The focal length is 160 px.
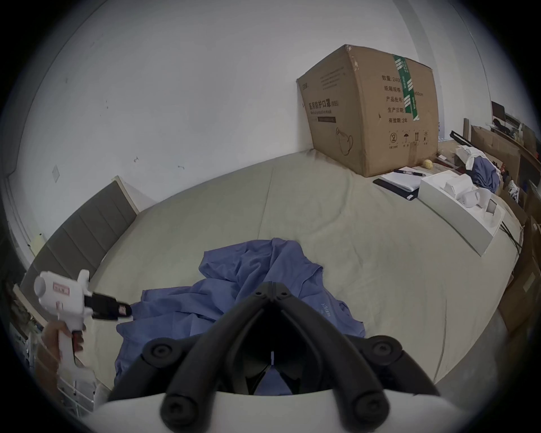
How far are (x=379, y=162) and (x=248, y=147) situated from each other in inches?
30.87

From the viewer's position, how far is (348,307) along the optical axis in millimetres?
211

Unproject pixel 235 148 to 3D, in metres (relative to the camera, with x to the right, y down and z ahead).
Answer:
(-0.229, -0.449, 0.978)

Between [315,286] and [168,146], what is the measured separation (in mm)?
1165

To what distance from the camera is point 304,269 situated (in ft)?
0.889

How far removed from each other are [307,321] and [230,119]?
1.077 m

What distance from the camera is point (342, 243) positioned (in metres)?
0.323

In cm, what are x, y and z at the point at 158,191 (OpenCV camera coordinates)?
(-86.4, -19.6, 104.2)

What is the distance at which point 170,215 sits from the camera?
0.738 metres

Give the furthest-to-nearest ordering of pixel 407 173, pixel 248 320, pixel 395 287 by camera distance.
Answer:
pixel 407 173 → pixel 395 287 → pixel 248 320

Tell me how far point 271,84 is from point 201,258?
1.026 metres

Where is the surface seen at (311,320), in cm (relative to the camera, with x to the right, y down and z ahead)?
(1.9, 4.8, 6.4)

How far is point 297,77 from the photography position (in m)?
0.762

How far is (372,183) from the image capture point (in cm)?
47.8

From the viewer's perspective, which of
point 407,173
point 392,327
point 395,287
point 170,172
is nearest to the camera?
point 392,327

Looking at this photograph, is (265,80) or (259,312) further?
(265,80)

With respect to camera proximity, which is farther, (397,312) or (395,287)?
(395,287)

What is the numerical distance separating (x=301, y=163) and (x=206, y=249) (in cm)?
62.3

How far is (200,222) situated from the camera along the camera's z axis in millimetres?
569

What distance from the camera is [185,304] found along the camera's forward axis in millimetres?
252

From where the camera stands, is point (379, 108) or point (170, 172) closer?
point (379, 108)

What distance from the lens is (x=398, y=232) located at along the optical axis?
29.2cm

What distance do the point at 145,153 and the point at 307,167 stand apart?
1.114 m
